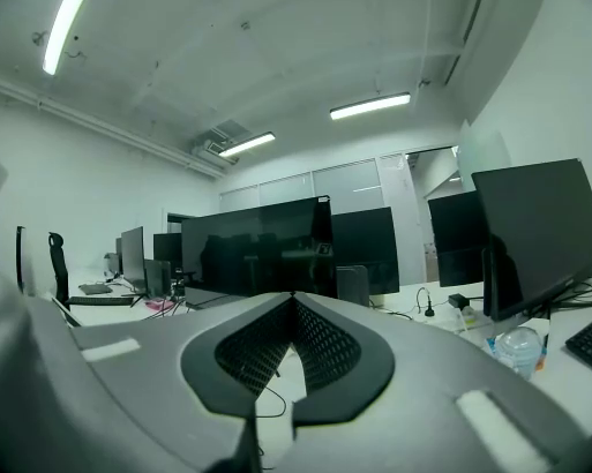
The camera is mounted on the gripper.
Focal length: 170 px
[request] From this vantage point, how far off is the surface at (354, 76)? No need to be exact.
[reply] roughly 6 ft
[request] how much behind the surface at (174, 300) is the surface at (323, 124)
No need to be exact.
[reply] roughly 6 ft
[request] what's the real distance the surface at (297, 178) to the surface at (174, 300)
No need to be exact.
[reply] roughly 9 ft
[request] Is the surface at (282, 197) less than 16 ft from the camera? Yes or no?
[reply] yes
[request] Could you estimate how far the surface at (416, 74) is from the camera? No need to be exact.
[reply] roughly 6 ft
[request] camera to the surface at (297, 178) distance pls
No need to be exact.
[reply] roughly 10 ft
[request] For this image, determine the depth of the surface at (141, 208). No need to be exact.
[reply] roughly 8 ft
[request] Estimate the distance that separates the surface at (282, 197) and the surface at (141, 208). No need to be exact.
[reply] roughly 8 ft
